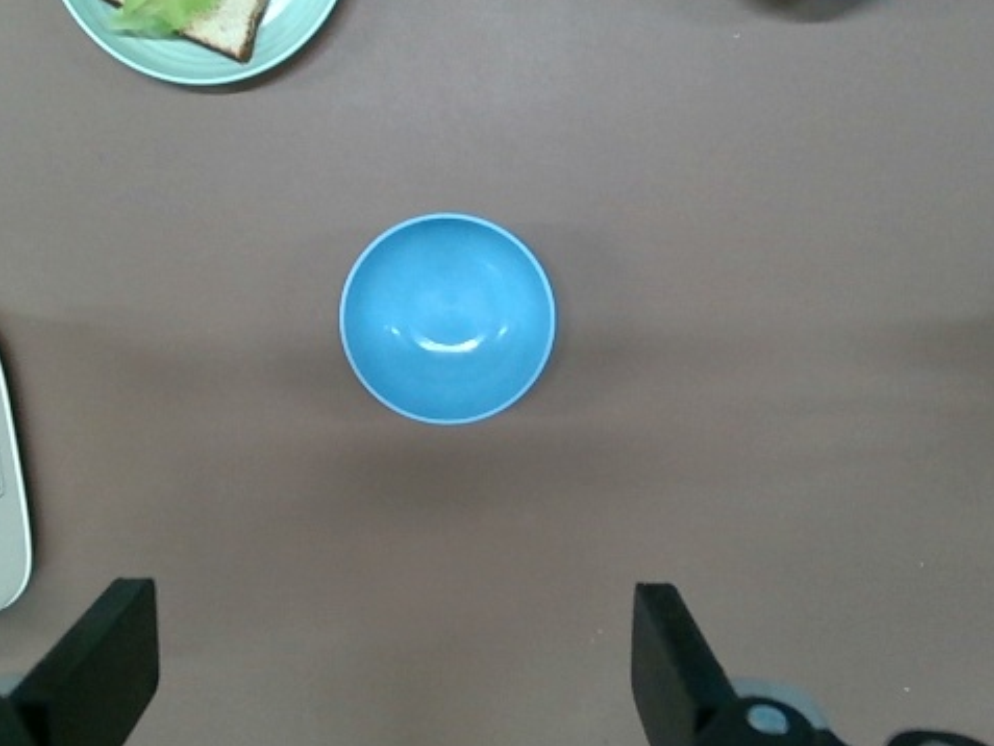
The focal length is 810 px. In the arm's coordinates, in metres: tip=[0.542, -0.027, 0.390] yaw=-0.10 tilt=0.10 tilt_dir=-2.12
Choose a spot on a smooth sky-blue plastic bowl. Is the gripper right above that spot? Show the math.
Smooth sky-blue plastic bowl: at (446, 301)
Spot straight below the gripper: (459, 285)
Error right in the picture ≈ -0.008 m
Error up in the picture ≈ -0.011 m
Picture right, in the arm's axes = (cos(yaw), sin(yaw)) = (cos(-0.10), sin(-0.10)) = (0.995, -0.100)
Picture up, in the arm's axes = (-sin(yaw), cos(yaw)) = (0.100, 0.995)
Move = error right × picture right + error up × picture up = -0.008 × (0.995, -0.100) + (-0.011) × (0.100, 0.995) = (-0.009, -0.010) m
New position = tip + move = (0.542, -0.027) + (-0.009, -0.010) = (0.533, -0.037) m
Distance to move = √((-0.009)² + (-0.010)²) = 0.013 m
Lined up (within 0.02 m)? 0.013 < 0.02, so yes
